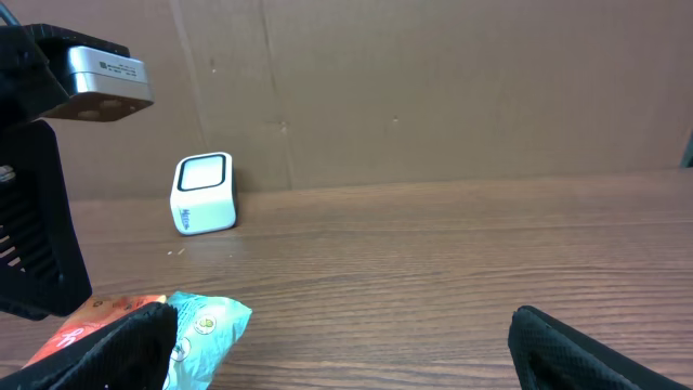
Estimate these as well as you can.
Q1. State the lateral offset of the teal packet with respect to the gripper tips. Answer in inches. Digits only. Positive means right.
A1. -3.1

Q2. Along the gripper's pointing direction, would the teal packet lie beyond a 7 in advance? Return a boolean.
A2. false

